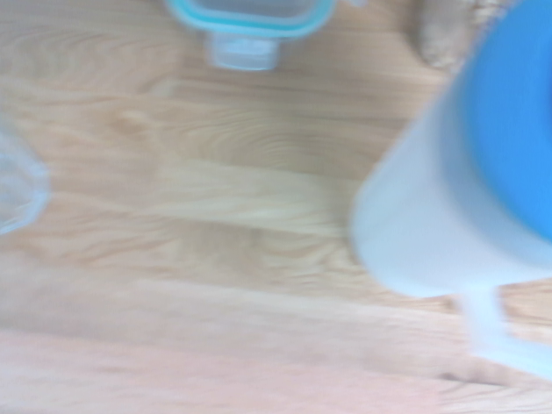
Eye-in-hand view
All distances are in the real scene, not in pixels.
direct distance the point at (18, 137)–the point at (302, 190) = 9.3 inches
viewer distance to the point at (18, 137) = 17.2 inches
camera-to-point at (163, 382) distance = 16.0 inches
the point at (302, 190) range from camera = 17.6 inches
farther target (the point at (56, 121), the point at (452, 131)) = the point at (56, 121)
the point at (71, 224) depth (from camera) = 16.8 inches
